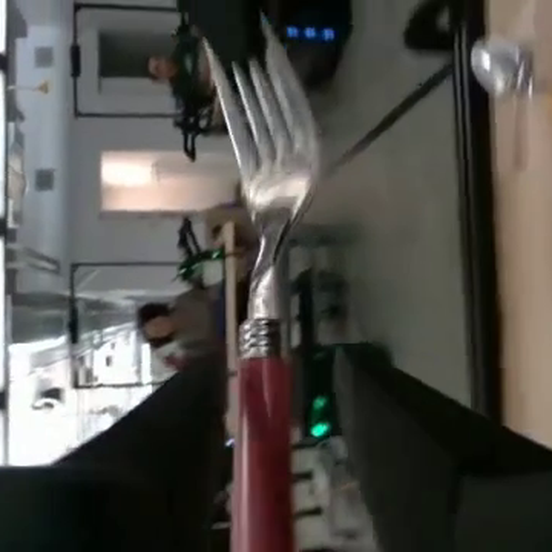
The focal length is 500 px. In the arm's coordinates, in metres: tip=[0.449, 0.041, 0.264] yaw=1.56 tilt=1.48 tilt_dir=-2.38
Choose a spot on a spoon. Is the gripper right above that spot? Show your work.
Spoon: at (499, 55)
Spot straight below the gripper: right of the image
Gap right in the image ≈ -0.166 m
Gap up in the image ≈ 0.330 m
Image right, in the arm's axes = (cos(yaw), sin(yaw)) = (cos(1.56), sin(1.56)) = (0.011, 1.000)
Image up, in the arm's axes = (-sin(yaw), cos(yaw)) = (-1.000, 0.011)
Move = gap right × image right + gap up × image up = -0.166 × (0.011, 1.000) + 0.330 × (-1.000, 0.011) = (-0.332, -0.162) m
Goal = tip + move = (0.449, 0.041) + (-0.332, -0.162) = (0.117, -0.121) m
Distance to move = √((-0.332)² + (-0.162)²) = 0.369 m
Lined up (within 0.02 m)? 0.369 ≥ 0.02, so no
